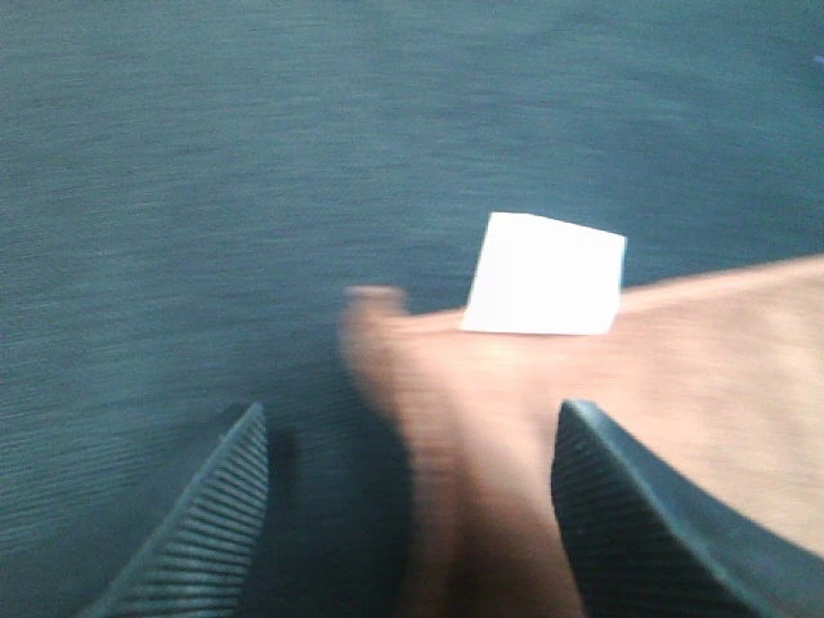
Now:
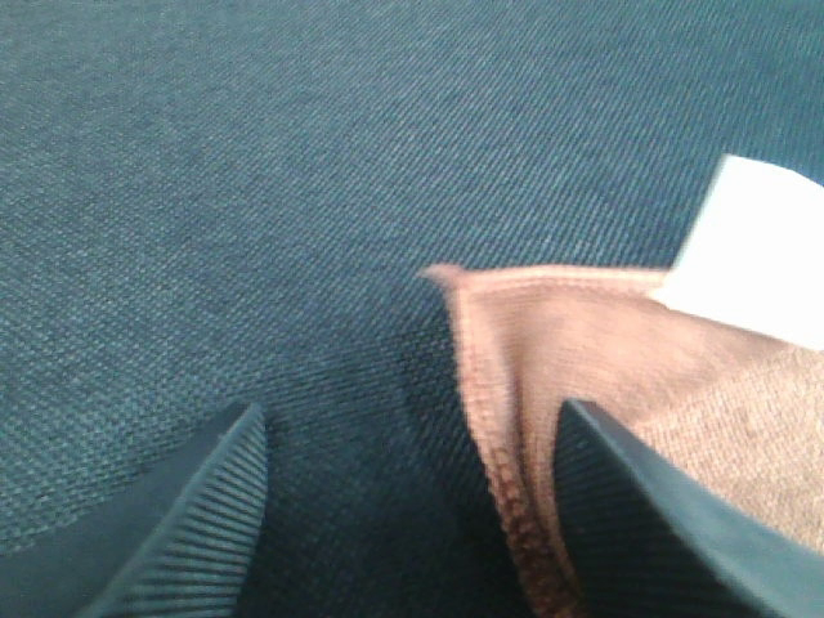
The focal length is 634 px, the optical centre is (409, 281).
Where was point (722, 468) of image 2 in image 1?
hidden
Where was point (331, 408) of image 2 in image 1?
hidden
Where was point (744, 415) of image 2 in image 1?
hidden
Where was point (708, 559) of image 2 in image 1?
on the gripper
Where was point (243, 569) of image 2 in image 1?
on the gripper
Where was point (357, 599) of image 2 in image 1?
out of view
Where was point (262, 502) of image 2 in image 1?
on the gripper
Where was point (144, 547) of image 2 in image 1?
on the gripper
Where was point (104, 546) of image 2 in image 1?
on the gripper
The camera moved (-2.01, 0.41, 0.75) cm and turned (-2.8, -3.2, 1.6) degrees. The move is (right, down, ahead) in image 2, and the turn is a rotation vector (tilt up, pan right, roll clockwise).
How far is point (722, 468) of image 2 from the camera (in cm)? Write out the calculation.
Same point in image 1: hidden, so can't triangulate
Estimated depth ≈ 12.7 cm
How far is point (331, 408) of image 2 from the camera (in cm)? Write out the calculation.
Same point in image 1: hidden, so can't triangulate
Estimated depth ≈ 14.2 cm
